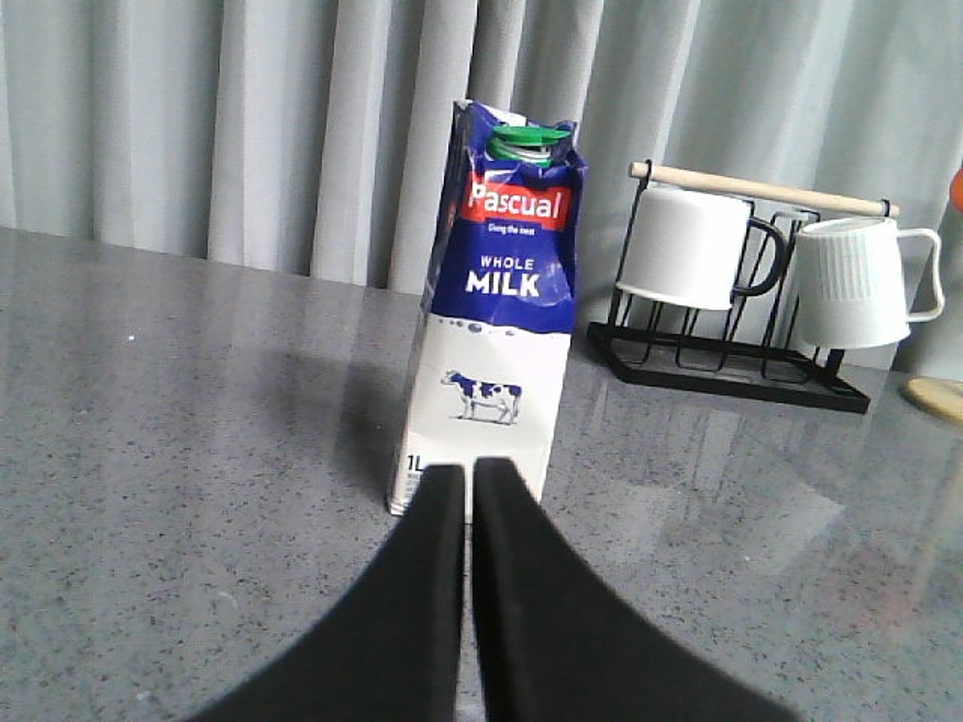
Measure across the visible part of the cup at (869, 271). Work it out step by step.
Real size: about 10.5 cm
Opposite edges: (869, 218), (871, 346)
Size in the image = sqrt((871 - 869)^2 + (346 - 218)^2) = 128 px
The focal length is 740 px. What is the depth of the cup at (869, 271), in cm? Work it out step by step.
Depth = focal length * real size / size in the image = 740 * 10.5 / 128 = 60.7 cm
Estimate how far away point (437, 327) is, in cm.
33.0
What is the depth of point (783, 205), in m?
0.669
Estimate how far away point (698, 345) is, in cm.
75.4
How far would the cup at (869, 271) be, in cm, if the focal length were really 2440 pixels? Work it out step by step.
Depth = focal length * real size / size in the image = 2440 * 10.5 / 128 = 200.2 cm
